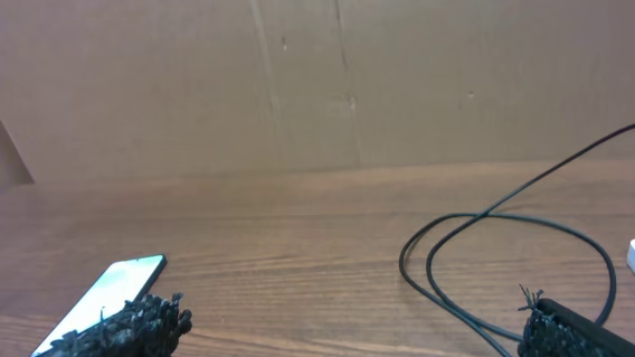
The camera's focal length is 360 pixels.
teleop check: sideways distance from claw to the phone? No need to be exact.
About 27 cm to the left, I think.
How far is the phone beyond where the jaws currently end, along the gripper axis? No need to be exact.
26 cm in the pointing direction.
